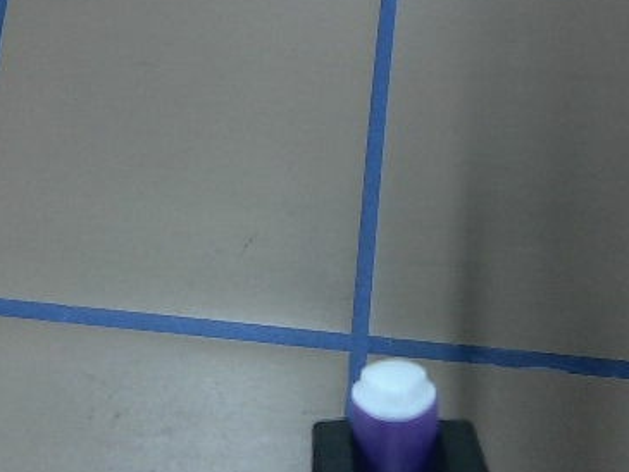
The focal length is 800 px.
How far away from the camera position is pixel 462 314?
466 mm

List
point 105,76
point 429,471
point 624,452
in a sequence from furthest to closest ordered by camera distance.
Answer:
1. point 105,76
2. point 624,452
3. point 429,471

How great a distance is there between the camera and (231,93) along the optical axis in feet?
1.585

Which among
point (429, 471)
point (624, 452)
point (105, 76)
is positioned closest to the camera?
point (429, 471)

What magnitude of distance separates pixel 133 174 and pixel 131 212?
0.075ft

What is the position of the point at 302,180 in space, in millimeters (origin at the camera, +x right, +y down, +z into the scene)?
(-7, -34, 476)

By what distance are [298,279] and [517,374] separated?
137 mm

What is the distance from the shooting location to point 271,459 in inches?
18.17

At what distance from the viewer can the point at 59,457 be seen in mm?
465

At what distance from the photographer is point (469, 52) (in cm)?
48.1

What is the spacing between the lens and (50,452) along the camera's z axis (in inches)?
18.33

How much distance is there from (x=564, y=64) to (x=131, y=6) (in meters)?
0.268

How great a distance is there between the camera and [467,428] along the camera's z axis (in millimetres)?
147

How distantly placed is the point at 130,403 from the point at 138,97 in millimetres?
181

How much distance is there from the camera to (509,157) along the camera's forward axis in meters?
0.474

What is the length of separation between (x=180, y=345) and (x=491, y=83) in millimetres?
242

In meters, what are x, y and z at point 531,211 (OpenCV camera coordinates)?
(0.128, -0.015, 0.470)

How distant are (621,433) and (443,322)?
11.6 cm

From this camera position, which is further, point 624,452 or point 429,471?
point 624,452

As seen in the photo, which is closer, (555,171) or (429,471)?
(429,471)

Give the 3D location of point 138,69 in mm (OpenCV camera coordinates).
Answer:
(-108, -102, 486)

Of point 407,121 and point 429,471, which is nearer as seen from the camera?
point 429,471

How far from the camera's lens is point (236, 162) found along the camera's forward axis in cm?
47.9
